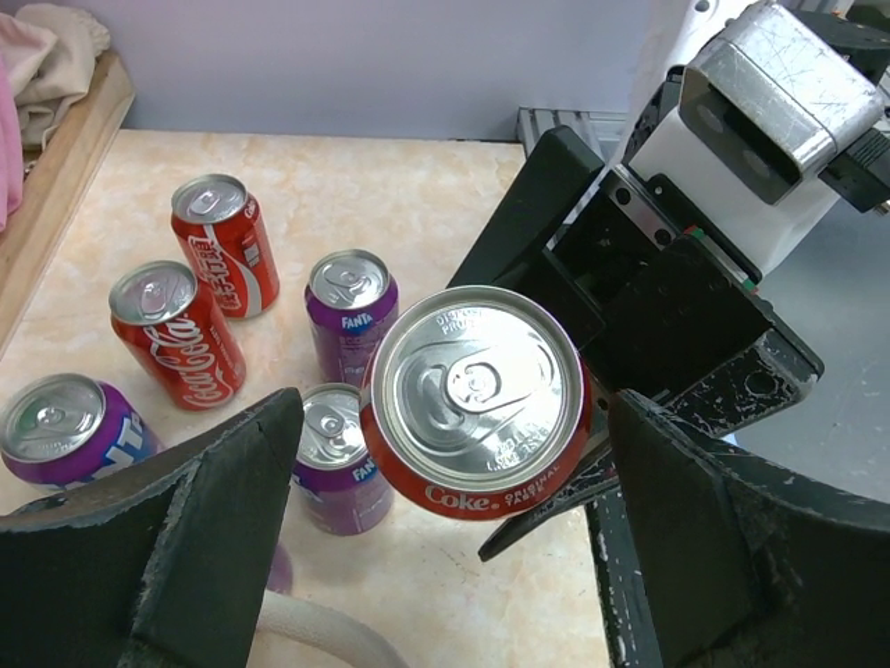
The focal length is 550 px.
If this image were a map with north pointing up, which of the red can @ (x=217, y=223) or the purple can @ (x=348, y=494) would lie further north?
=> The red can.
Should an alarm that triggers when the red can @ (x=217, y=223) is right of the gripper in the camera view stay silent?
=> Yes.
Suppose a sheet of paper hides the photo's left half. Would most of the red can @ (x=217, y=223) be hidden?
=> Yes.
